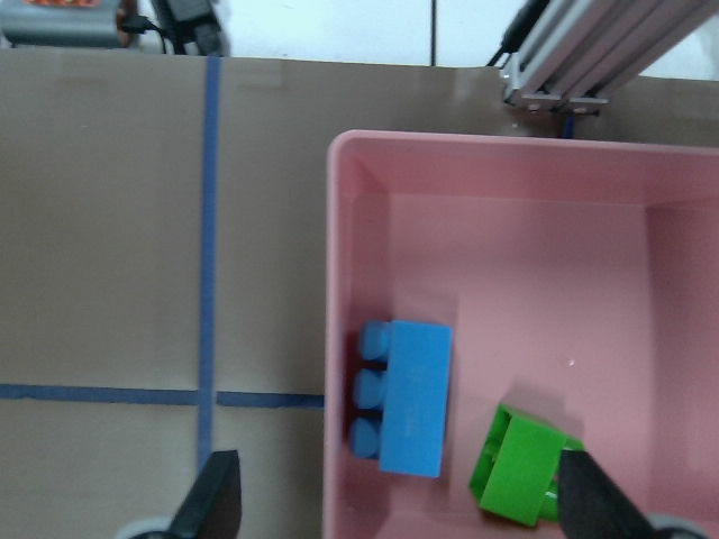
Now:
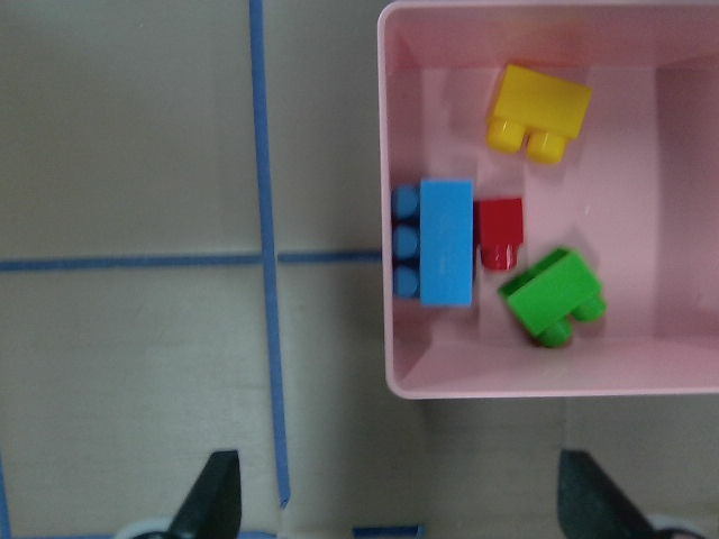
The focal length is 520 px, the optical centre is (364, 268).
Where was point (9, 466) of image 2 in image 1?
out of view
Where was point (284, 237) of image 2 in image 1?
[226, 373]
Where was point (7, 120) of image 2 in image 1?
out of view
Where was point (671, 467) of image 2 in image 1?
out of view
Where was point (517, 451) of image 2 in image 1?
out of view
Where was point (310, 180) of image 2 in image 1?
[261, 311]
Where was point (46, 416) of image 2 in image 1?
out of view
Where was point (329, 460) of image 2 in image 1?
out of view
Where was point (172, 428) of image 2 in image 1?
out of view
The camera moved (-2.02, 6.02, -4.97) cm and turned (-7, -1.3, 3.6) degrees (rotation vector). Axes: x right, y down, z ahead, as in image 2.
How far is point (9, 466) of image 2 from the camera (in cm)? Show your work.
In image 1: out of view, so can't triangulate
Estimated depth: about 44.5 cm
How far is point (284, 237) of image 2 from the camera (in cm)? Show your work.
In image 1: (226, 373)
Lens distortion: small
Without the rotation = (226, 373) rotated by (7, 1.3, -3.6) degrees = (246, 316)
Parallax in y = 316 - 237 = 79 px
Pixels from centre = 316 - 268 = 48 px
Depth = (focal length * move down - pixels from centre * move ahead) / parallax = (520 * 6.02 - 48 * (-4.97)) / 79 = (3130.4 - (-238.56)) / 79 = 3368.96 / 79 = 42.6 cm
